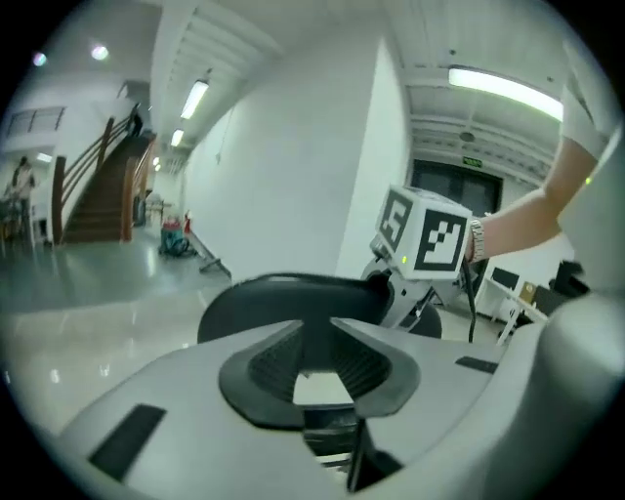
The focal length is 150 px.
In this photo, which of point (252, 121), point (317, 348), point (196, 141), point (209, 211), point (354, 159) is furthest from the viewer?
point (196, 141)

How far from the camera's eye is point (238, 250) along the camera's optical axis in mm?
1250

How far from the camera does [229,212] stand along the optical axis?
4.439ft

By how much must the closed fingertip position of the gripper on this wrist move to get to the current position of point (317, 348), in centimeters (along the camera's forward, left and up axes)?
(6.1, 0.3, -7.9)

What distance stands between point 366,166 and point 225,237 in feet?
4.832

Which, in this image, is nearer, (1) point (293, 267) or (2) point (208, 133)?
(1) point (293, 267)

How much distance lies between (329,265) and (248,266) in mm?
757

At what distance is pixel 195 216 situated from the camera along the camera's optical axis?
7.442ft

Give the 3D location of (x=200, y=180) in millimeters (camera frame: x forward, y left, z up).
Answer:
(2130, 2022, 1203)

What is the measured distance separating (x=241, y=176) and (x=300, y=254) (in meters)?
1.000

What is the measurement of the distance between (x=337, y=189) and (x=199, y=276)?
1.513 meters

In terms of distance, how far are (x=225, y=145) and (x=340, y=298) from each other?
88.69 inches

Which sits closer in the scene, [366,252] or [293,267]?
[366,252]

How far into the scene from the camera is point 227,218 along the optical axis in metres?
1.394

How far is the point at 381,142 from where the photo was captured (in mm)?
541

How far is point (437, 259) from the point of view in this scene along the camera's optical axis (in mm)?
109

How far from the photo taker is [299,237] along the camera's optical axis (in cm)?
81.7

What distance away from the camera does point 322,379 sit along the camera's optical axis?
819mm

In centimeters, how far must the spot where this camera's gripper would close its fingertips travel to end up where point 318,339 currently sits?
8.9

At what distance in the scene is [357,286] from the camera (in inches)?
7.41

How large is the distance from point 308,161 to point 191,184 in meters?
3.414

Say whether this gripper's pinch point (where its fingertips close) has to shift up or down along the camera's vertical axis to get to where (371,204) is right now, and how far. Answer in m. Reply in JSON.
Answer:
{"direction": "up", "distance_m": 0.235}

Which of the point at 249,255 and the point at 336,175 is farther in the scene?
the point at 249,255

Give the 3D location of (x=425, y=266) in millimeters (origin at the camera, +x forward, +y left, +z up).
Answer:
(111, -97, -17)

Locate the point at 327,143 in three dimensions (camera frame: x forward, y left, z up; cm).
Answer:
(67.7, -7.3, 54.6)

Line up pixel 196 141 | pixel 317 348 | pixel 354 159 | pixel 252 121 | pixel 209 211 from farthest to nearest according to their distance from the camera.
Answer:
pixel 196 141 > pixel 209 211 > pixel 252 121 > pixel 354 159 > pixel 317 348

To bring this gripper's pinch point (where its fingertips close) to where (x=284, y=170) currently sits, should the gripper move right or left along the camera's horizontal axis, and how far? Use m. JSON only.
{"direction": "left", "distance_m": 0.193}
